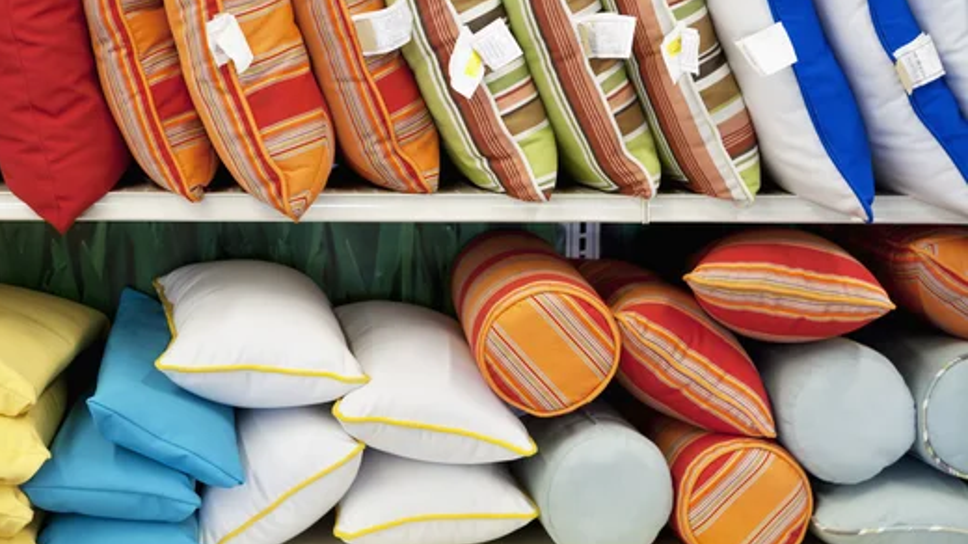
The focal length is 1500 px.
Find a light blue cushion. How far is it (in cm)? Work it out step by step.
Pixel: (159, 401)
Edge pixels: (112, 328), (224, 487)
Span in the image = √((224 - 112)² + (487 - 328)²) = 194 px
Real span ≈ 24.4 cm
Distance from the camera = focal length × real span / span in the image = 1500 × 24.4 / 194 = 188.7 cm
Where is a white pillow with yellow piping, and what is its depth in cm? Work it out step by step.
Pixel: (423, 390)
Edge pixels: (336, 310), (514, 459)
Span in the image = √((514 - 336)² + (459 - 310)²) = 232 px
Real span ≈ 29.9 cm
Distance from the camera = focal length × real span / span in the image = 1500 × 29.9 / 232 = 193.3 cm
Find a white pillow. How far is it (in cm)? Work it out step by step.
Pixel: (254, 336)
Edge pixels: (159, 293), (365, 377)
Span in the image = √((365 - 159)² + (377 - 293)²) = 222 px
Real span ≈ 28.4 cm
Distance from the camera = focal length × real span / span in the image = 1500 × 28.4 / 222 = 191.9 cm
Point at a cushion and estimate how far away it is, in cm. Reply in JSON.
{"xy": [28, 36], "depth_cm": 179.3}
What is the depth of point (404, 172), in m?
1.89
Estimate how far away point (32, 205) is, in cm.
182.7
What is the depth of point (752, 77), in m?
1.86
